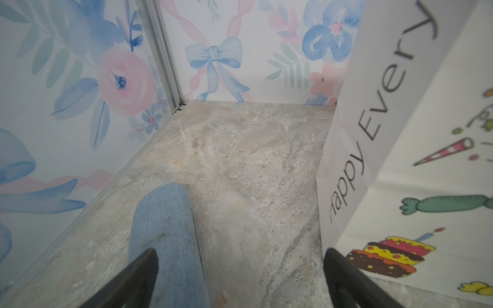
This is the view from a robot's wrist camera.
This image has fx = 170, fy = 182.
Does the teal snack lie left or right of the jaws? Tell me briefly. Looks like right.
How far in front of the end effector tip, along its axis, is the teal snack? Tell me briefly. 0.9 centimetres ahead.
